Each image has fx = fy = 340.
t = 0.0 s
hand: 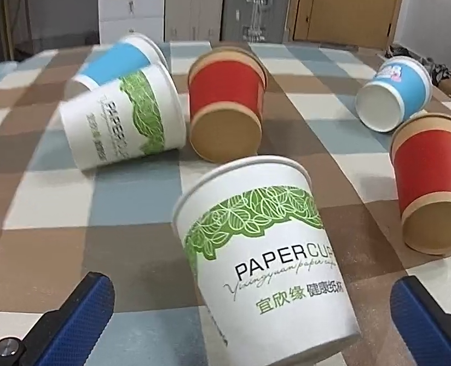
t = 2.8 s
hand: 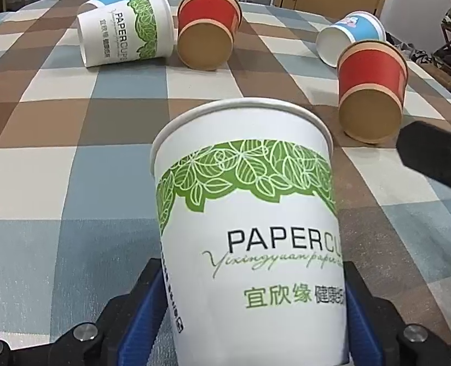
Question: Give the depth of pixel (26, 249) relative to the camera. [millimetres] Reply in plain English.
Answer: Along the camera's viewing axis, pixel (26, 249) is 157 mm out.

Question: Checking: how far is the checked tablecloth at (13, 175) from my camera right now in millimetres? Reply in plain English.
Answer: The camera depth at the checked tablecloth at (13, 175) is 194 mm.

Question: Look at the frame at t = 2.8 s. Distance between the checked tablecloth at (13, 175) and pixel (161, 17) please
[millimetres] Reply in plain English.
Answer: A string stretched from the checked tablecloth at (13, 175) to pixel (161, 17) would measure 205 mm.

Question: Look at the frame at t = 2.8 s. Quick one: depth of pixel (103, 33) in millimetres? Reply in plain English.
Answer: The distance between the lens and pixel (103, 33) is 287 mm.

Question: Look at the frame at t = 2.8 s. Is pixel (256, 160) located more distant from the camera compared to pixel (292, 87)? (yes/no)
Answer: No

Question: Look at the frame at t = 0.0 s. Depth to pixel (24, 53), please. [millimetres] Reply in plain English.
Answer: Pixel (24, 53) lies at roughly 2035 mm from the camera.

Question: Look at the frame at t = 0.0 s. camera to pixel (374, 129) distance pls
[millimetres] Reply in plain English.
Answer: Pixel (374, 129) sits 351 mm from the camera.

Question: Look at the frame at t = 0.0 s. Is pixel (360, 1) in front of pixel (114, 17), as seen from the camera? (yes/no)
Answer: No

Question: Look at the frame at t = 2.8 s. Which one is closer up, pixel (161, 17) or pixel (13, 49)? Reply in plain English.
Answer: Measured from the camera, the closer of pixel (161, 17) and pixel (13, 49) is pixel (161, 17).

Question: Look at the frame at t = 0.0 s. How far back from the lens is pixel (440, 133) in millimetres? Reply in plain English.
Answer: From the lens, pixel (440, 133) is about 217 mm away.

